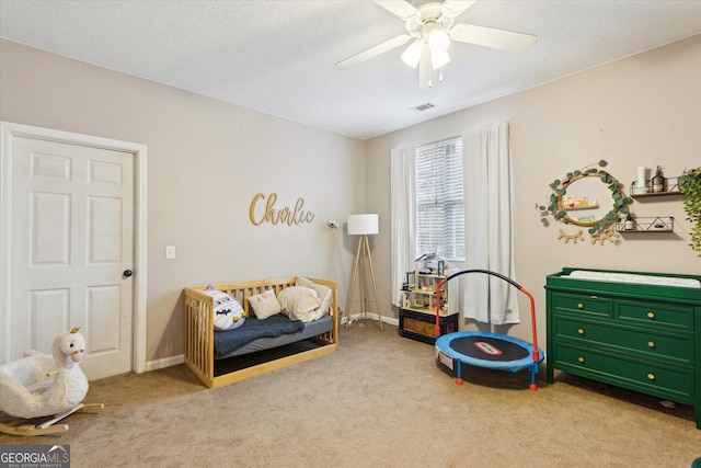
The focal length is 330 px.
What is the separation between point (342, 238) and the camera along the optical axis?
473cm

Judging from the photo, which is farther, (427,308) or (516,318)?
(427,308)

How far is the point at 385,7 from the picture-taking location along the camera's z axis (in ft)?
5.60

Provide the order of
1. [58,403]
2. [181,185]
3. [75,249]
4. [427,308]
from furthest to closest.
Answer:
[427,308], [181,185], [75,249], [58,403]

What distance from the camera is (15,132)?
2.50 metres

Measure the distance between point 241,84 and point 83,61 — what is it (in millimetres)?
1252

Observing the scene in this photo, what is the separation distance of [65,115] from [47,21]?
707 mm

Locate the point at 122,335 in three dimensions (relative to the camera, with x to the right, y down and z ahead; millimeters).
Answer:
(-2077, 927, 3012)

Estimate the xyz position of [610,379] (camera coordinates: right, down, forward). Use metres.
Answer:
(1.93, 1.08, 2.45)

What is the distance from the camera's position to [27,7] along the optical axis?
2113mm

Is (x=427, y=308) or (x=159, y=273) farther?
(x=427, y=308)

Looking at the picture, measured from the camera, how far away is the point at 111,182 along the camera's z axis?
2953 millimetres

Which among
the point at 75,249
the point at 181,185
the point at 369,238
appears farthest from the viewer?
the point at 369,238

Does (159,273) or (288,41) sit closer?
(288,41)

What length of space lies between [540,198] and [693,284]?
1.30 m

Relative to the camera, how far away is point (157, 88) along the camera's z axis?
3131 millimetres

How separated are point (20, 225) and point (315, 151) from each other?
2996 mm

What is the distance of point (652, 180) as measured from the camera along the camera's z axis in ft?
8.43

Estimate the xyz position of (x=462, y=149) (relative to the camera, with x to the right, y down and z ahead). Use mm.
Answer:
(1301, -977, 3836)

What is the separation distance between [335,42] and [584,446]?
10.2ft

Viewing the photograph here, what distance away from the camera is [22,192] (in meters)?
2.55

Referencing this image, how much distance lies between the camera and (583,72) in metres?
2.97

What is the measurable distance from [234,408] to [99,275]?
1701 mm
